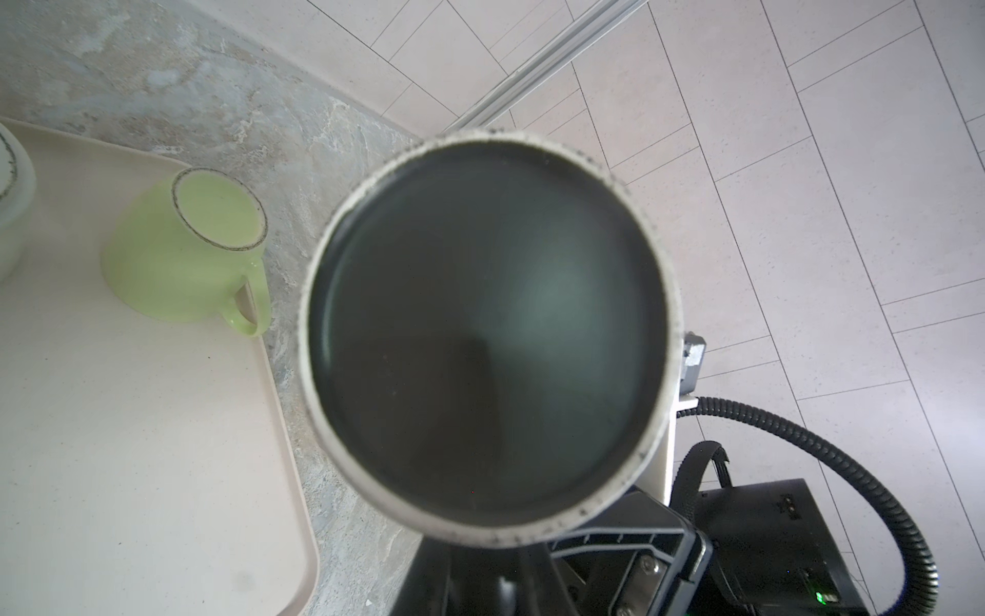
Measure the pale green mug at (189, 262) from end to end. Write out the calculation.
Real size ≈ 11.7 cm
Edges: (179, 321), (207, 169)
Apparent size = √((207 − 179)² + (321 − 169)²) = 155 px
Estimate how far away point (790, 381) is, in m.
0.521
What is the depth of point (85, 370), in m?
0.233
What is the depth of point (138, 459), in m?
0.241
